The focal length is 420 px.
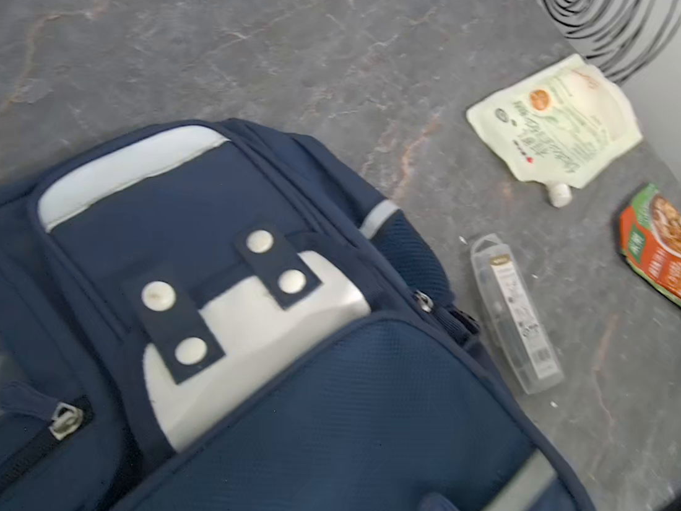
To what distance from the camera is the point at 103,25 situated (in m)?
0.407

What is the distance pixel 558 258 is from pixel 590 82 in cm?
23.5

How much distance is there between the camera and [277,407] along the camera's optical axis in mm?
181

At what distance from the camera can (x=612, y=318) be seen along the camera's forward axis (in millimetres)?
387

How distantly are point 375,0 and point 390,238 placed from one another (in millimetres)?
326

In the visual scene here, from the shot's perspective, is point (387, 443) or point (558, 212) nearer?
point (387, 443)

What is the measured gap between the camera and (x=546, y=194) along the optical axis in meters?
0.436

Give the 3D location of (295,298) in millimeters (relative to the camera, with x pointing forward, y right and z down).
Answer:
(230, -22, 23)

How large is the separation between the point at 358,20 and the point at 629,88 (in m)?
0.402

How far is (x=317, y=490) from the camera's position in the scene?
0.165 metres

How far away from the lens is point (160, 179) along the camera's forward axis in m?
0.277

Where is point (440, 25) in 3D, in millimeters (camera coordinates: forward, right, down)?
(507, 122, -252)

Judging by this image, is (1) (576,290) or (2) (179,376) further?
(1) (576,290)

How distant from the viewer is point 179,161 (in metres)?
0.288

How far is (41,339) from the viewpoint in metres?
0.230

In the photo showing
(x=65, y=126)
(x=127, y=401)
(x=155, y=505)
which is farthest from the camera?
(x=65, y=126)

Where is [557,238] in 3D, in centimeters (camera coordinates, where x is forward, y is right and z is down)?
(41.5, 23.2, -1.7)

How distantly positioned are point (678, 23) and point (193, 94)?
0.575m

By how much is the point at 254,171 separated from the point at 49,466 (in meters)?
0.178

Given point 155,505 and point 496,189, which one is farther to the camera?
point 496,189

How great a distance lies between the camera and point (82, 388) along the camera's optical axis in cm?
21.5

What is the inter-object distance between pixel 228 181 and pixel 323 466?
0.175 meters

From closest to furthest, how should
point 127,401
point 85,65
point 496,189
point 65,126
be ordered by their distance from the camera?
point 127,401 → point 65,126 → point 85,65 → point 496,189
